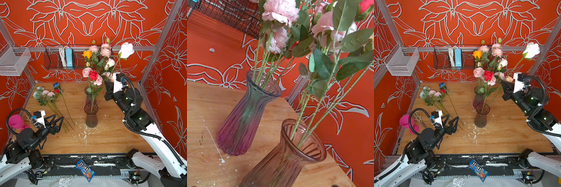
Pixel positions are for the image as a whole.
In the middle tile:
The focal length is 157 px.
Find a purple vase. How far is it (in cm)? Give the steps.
Position in the image: (241, 124)
Opposite edges: (229, 154), (265, 79)
Apparent size = √((265 − 229)² + (154 − 79)²) = 83 px
True size ≈ 22.3 cm
Depth = focal length × true size / apparent size = 157 × 22.3 / 83 = 42.2 cm
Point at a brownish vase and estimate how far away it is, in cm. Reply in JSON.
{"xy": [275, 178], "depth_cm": 30.8}
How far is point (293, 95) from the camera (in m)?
1.054
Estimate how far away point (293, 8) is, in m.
0.316
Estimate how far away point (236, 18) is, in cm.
58.5
